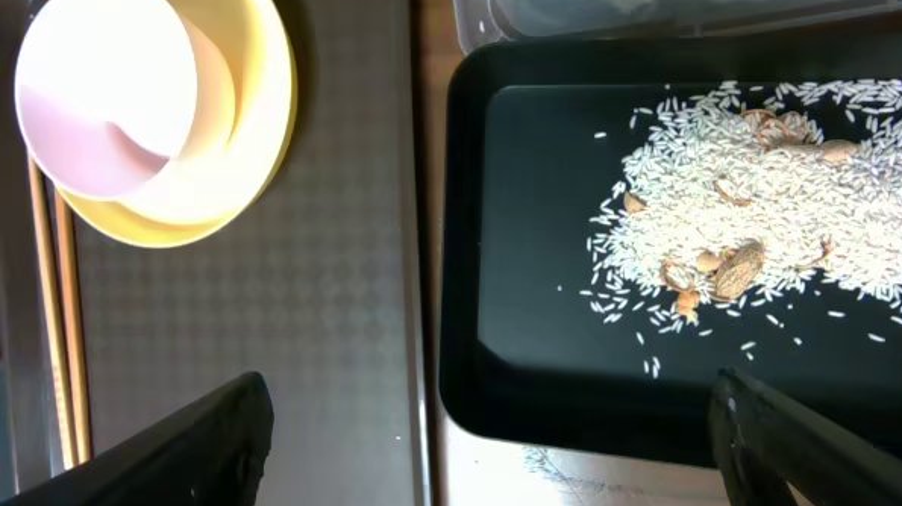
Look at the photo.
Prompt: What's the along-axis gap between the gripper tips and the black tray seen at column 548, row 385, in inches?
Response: 5.4 inches

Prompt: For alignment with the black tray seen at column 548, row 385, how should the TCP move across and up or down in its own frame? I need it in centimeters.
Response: 3.6 centimeters right, 11.4 centimeters down

